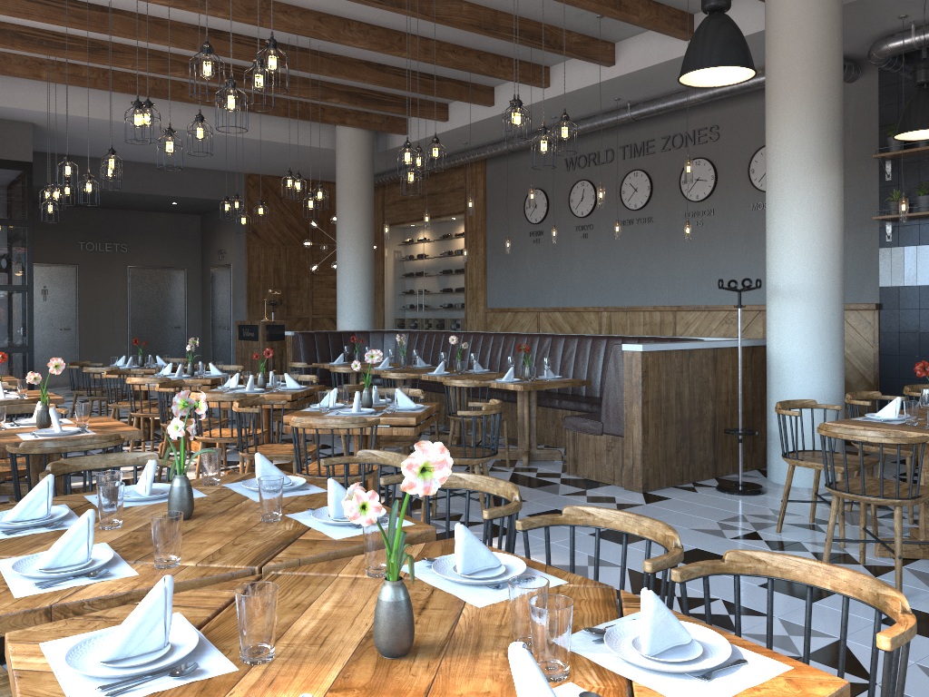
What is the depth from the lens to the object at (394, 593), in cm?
149.7
